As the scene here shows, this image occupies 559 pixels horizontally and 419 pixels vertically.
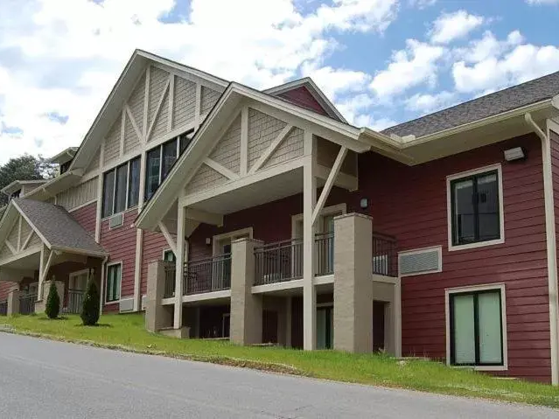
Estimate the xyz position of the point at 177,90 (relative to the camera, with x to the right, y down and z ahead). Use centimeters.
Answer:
(-391, -454, 2871)

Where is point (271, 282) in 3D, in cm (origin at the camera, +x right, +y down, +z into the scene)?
(-21, 190, 1972)

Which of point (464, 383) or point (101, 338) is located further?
point (101, 338)

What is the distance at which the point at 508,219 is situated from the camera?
16.4 meters

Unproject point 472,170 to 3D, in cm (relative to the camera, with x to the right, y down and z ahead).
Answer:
(435, -89, 1717)

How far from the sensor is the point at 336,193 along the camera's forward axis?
20233 millimetres

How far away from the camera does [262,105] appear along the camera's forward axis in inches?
787

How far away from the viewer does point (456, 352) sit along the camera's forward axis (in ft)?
54.6

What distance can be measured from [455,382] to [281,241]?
7358 mm

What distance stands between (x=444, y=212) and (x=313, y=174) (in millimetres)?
3185

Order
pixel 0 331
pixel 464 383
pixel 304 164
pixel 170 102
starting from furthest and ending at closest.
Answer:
pixel 170 102
pixel 0 331
pixel 304 164
pixel 464 383

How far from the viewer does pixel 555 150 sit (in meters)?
16.4

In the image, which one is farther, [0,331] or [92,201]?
[92,201]

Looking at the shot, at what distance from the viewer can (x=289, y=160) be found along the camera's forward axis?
62.1 ft

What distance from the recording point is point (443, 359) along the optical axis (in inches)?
664

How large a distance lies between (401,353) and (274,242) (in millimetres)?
5564

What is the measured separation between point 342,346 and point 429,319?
88.7 inches

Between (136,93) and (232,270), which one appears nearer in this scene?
(232,270)

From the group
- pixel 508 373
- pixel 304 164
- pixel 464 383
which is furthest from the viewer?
pixel 304 164

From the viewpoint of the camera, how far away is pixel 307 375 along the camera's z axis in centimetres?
1309

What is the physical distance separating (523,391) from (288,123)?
9.23m

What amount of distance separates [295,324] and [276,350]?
382 centimetres

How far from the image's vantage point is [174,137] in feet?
93.1
